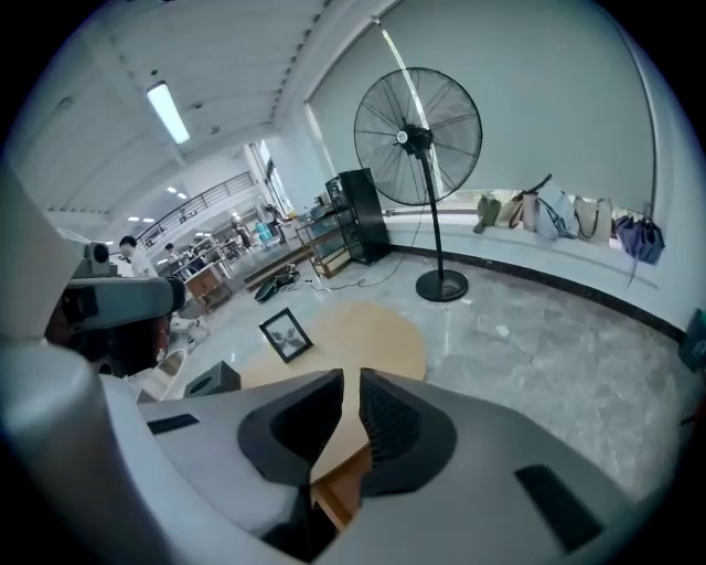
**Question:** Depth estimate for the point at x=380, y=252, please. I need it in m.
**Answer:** 2.07 meters

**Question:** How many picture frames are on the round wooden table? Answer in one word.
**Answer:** One

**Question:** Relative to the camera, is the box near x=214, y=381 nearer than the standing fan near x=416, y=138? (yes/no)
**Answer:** yes

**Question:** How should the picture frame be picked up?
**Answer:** Grip it gently by the edge of its black border, avoiding pressure on the picture in the middle.

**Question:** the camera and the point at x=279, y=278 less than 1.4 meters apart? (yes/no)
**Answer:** no

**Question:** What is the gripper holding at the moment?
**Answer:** The gripper isn't holding anything; there is an empty gap between its jaws.

